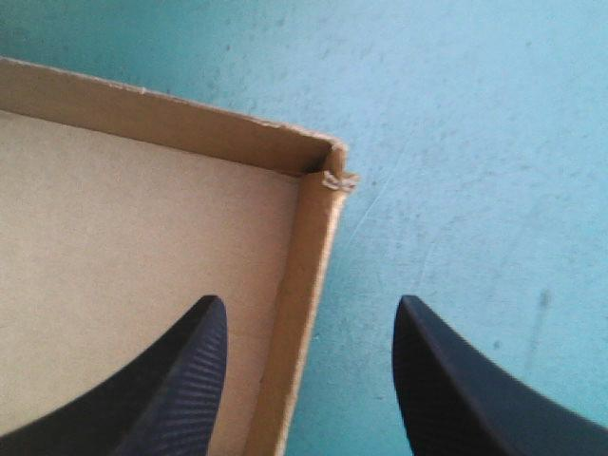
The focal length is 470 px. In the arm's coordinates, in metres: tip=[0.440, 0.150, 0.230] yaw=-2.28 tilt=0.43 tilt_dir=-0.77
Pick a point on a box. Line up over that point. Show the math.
Box: pixel (148, 201)
Spot straight below the gripper: (300, 294)
Gap right in the image ≈ -0.083 m
Gap up in the image ≈ 0.040 m
Image right, in the arm's axes = (cos(yaw), sin(yaw)) = (cos(-2.28), sin(-2.28)) = (-0.651, -0.759)
Image up, in the arm's axes = (-sin(yaw), cos(yaw)) = (0.759, -0.651)
Move = gap right · image right + gap up · image up = -0.083 · (-0.651, -0.759) + 0.040 · (0.759, -0.651) = (0.084, 0.037) m
New position = tip + move = (0.440, 0.150) + (0.084, 0.037) = (0.524, 0.187) m
Length of the move = √(0.084² + 0.037²) = 0.092 m
Lined up before the move (within 0.02 m)? 0.092 ≥ 0.02, so no
